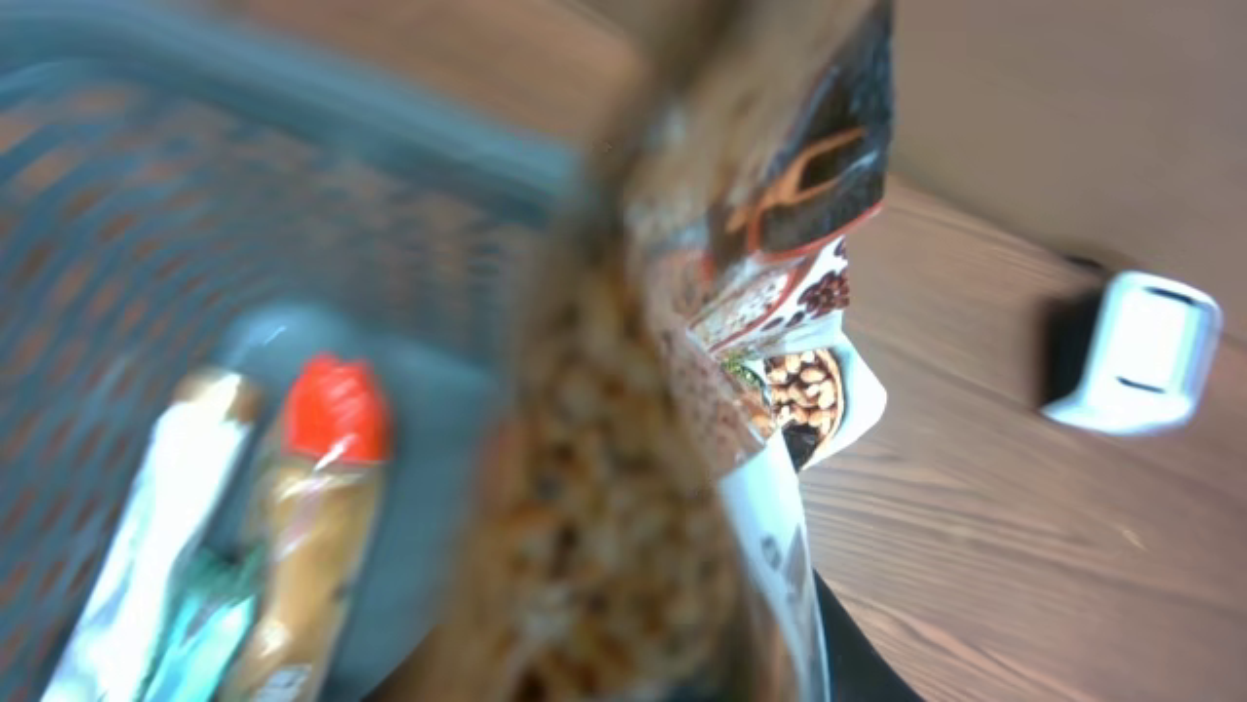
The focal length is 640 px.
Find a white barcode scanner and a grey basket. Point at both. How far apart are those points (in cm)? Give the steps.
White barcode scanner: pixel (1133, 338), depth ≈ 51.5 cm
Grey basket: pixel (265, 213), depth ≈ 31.1 cm
Offset across the image ≈ 59.7 cm
Depth offset = 51.5 − 31.1 = 20.4 cm
Total distance = √(offset across the image² + depth offset²) = √(59.7² + 20.4²) = 63.1 cm
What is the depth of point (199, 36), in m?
0.221
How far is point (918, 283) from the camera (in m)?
0.578
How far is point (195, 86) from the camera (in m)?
0.233
